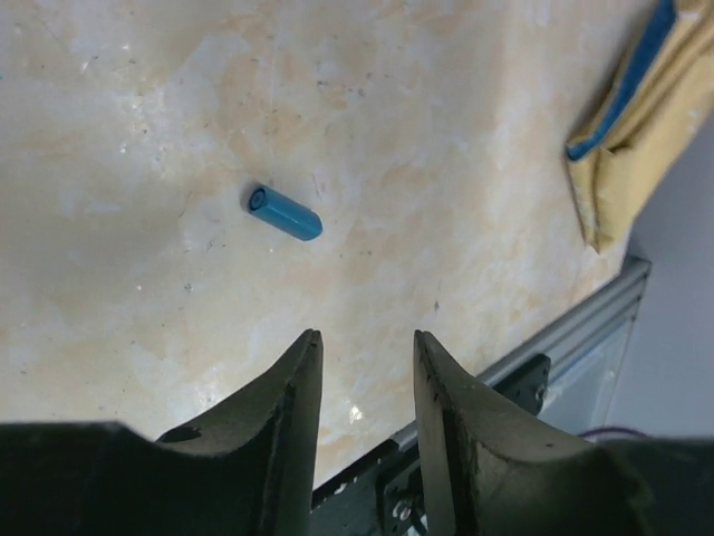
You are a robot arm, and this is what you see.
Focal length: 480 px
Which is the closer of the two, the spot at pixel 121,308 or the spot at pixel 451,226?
It looks like the spot at pixel 121,308 is nearer.
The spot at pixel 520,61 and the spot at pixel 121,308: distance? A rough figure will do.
Roughly 231 mm in a straight line.
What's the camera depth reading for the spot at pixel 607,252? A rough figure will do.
It's 448 mm away.
